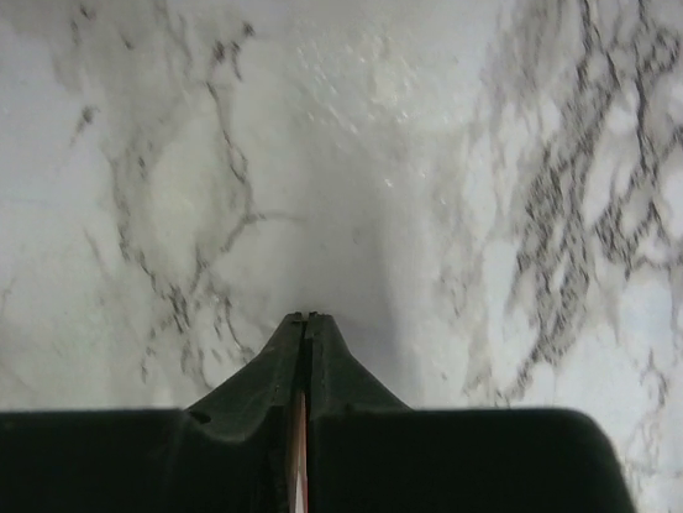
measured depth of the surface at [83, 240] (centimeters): 14.9
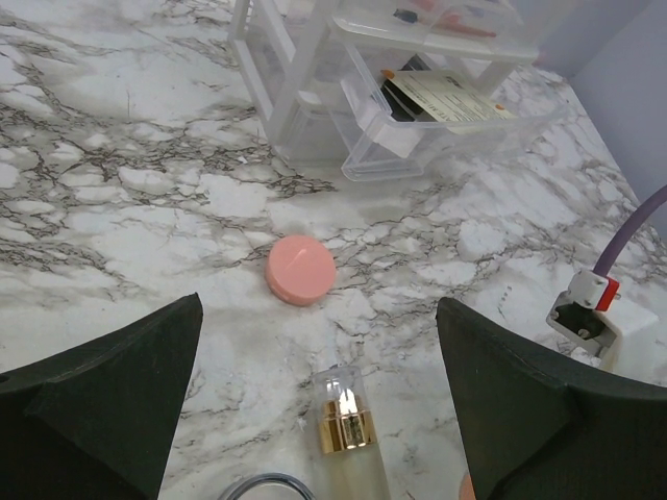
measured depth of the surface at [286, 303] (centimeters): 31.4
